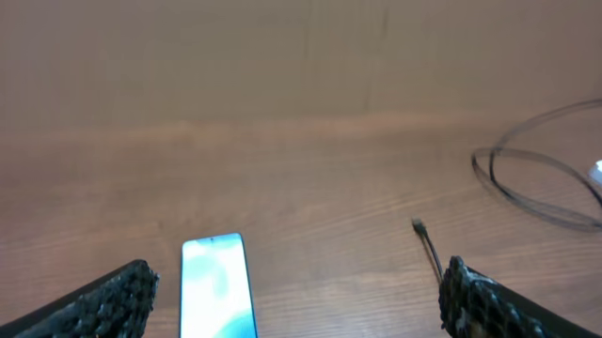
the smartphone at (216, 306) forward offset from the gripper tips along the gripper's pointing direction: 15cm
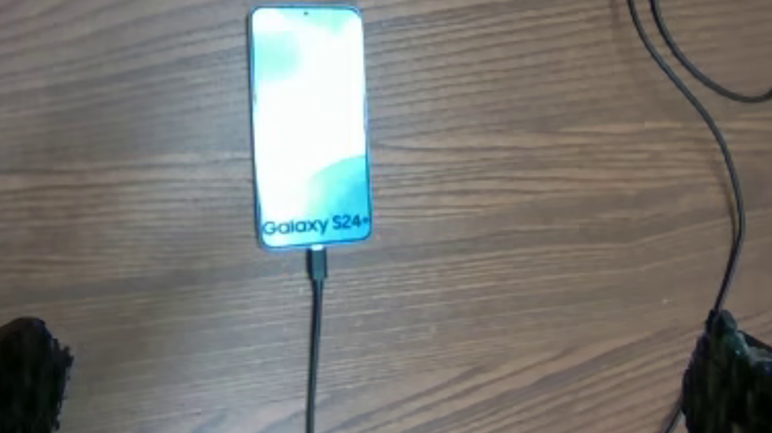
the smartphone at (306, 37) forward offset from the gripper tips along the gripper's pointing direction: 35cm
